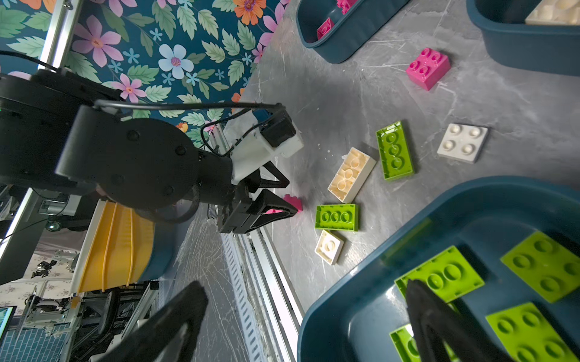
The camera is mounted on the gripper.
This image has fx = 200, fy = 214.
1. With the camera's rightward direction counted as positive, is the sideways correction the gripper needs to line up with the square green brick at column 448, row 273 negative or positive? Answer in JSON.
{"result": "positive"}
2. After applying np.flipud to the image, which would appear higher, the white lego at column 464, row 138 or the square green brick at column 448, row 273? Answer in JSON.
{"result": "the square green brick"}
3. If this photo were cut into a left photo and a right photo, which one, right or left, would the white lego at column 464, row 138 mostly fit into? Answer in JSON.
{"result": "right"}
